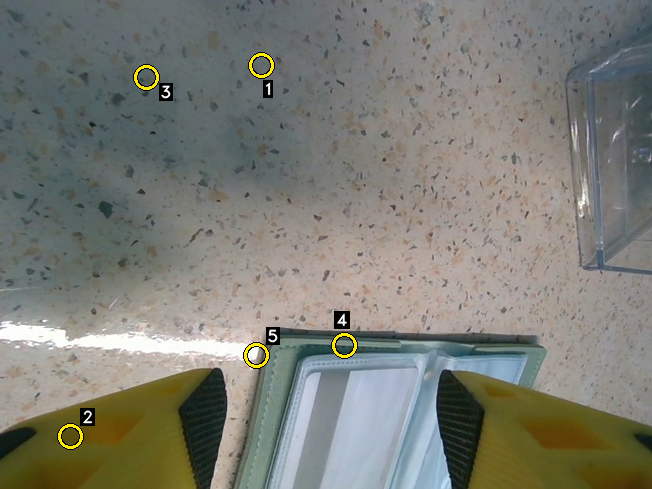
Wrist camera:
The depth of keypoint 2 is 62 mm.
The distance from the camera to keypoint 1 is 114 mm.
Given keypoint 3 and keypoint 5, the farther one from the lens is keypoint 5.
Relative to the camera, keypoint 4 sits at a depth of 154 mm.
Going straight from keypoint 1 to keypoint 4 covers 103 mm.
